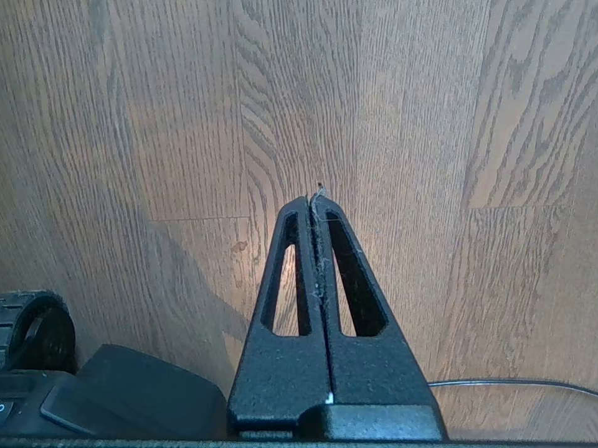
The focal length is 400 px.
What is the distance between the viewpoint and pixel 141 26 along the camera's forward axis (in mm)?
396

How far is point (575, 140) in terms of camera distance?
45.7 cm

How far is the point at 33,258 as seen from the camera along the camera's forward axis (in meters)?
0.497

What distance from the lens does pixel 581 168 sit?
0.470 meters

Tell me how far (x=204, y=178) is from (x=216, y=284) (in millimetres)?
143

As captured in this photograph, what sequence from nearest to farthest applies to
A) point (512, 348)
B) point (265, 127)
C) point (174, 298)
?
point (265, 127), point (174, 298), point (512, 348)

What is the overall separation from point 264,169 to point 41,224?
28.8 cm

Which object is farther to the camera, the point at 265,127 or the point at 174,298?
the point at 174,298

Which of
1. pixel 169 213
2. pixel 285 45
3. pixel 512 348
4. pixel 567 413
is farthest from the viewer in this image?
pixel 567 413

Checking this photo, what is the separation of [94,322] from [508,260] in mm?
552

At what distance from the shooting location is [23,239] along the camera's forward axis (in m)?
0.486

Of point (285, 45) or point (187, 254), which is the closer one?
point (285, 45)

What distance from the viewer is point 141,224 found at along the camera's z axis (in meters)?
0.482

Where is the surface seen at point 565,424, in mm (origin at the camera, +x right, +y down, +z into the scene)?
(408, 307, 631)

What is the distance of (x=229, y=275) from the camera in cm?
51.4

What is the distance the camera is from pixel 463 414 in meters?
0.612

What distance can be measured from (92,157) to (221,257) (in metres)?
0.191

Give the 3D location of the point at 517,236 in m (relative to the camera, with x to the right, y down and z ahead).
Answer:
(0.264, 0.016, 0.498)

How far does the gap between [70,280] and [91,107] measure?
0.767 feet

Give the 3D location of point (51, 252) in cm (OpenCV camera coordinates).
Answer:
(-31.9, 3.7, 49.5)

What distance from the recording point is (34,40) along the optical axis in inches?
15.58

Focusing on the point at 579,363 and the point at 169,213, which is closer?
the point at 169,213

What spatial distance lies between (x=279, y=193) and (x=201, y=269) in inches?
5.72
